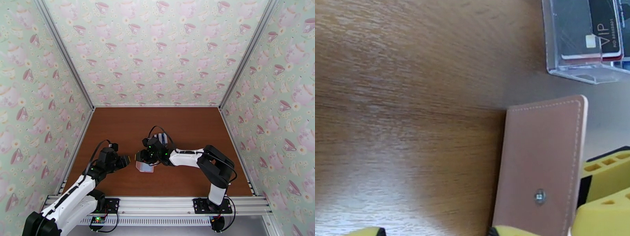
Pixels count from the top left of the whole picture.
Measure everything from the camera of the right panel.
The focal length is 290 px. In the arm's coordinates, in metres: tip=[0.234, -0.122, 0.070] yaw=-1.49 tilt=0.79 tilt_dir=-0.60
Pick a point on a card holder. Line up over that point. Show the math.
Card holder: pixel (541, 170)
Going straight down, the gripper lands at: (379, 194)
Offset right in the picture ≈ 0.069 m
Offset up in the picture ≈ 0.012 m
Picture right, in the arm's axes = (cos(yaw), sin(yaw)) = (cos(-1.49), sin(-1.49)) = (0.081, -0.997)
Picture up, in the arm's axes = (-sin(yaw), cos(yaw)) = (0.997, 0.081)
Move = offset right × picture right + offset up × picture up = 0.069 × (0.081, -0.997) + 0.012 × (0.997, 0.081) = (0.018, -0.068) m
Goal = tip + move = (0.234, -0.122) + (0.018, -0.068) = (0.252, -0.190) m
Length of the move = √(0.018² + (-0.068)²) = 0.070 m
Lined up before moving (within 0.02 m)? 0.070 ≥ 0.02, so no
